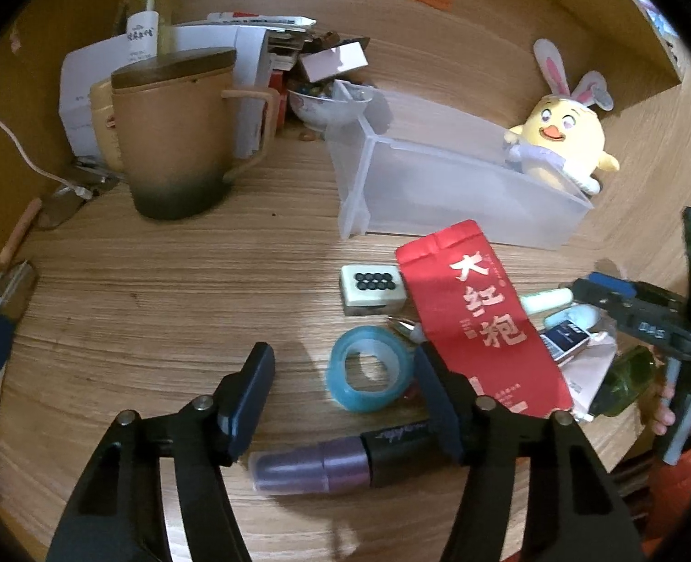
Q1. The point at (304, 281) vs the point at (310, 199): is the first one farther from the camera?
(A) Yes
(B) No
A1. B

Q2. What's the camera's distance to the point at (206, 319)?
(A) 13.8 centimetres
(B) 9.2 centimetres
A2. A

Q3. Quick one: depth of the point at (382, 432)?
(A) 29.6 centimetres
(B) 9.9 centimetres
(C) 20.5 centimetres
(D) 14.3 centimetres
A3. B

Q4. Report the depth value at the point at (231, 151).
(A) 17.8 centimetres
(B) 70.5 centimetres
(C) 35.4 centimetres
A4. A

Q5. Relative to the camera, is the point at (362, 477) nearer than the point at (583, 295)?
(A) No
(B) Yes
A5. B

